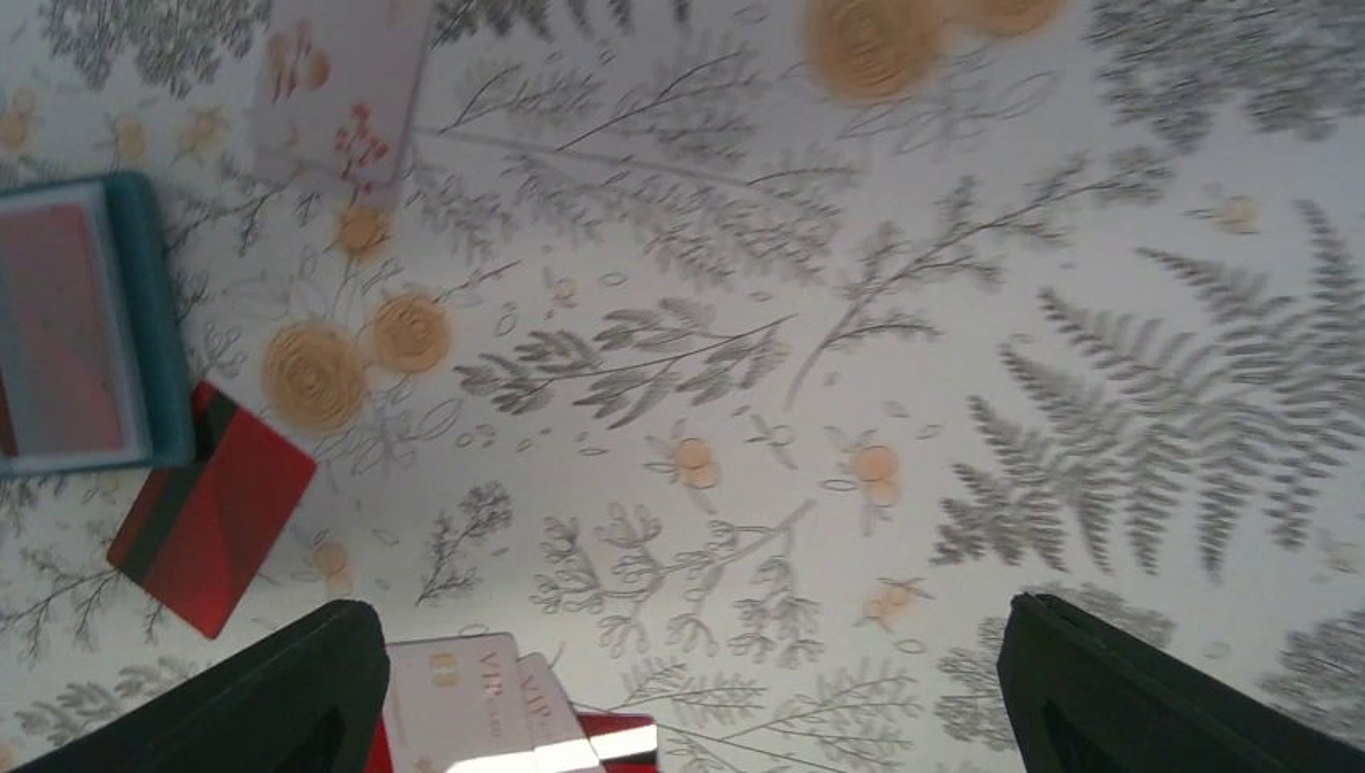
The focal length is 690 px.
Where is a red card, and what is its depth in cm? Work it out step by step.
Position in the image: (214, 506)
Endpoints: (150, 475), (269, 547)
Span in the image = √((269 − 150)² + (547 − 475)²) = 139 px
True span ≈ 5.3 cm
Distance from the camera = focal length × true span ÷ span in the image = 690 × 5.3 ÷ 139 = 26.3 cm
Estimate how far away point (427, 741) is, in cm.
24.8
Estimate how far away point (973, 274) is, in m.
0.207
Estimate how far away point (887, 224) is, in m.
0.209
